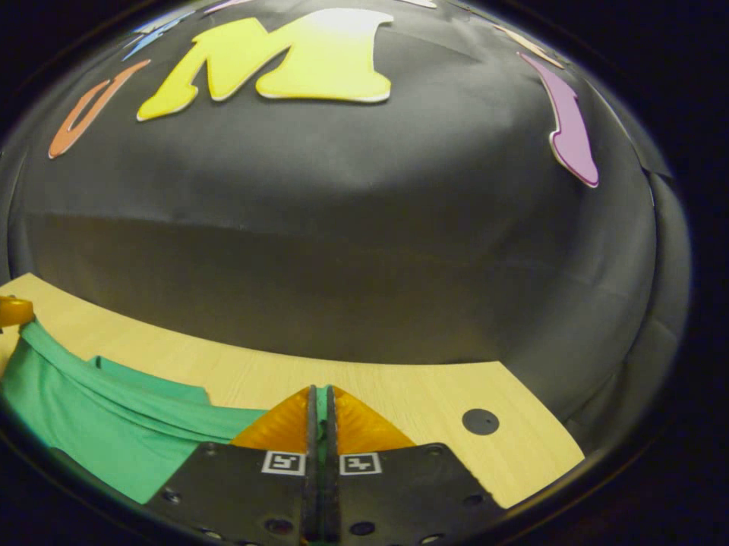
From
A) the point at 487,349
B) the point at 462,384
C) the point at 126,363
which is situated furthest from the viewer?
the point at 487,349

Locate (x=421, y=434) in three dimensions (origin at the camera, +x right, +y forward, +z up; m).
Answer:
(0.068, 0.198, -0.187)

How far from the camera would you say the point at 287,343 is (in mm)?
283

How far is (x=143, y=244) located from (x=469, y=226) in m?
0.367

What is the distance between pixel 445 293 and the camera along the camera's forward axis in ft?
0.907

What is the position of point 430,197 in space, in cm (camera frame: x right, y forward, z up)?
(6.8, 22.6, 8.4)

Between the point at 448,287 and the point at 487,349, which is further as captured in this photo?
the point at 487,349

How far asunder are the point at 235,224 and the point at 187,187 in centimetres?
7.4

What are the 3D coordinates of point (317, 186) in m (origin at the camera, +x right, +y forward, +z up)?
(-0.041, 0.209, 0.091)

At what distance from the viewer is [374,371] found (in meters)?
0.302

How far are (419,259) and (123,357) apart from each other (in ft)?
1.234

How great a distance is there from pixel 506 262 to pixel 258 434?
0.305 meters

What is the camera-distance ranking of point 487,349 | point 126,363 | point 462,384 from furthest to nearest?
point 487,349 > point 462,384 > point 126,363

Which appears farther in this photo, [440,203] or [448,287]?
[448,287]

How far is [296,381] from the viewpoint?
25.0 cm

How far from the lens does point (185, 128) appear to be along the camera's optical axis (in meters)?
0.169

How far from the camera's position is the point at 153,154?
0.546ft

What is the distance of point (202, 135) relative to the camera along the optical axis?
0.176 m

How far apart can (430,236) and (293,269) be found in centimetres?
14.3

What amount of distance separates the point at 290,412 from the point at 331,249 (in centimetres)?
17.1

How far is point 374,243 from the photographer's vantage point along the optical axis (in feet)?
0.781

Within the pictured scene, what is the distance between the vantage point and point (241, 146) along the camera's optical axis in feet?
0.615

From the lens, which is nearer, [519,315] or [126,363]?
[126,363]
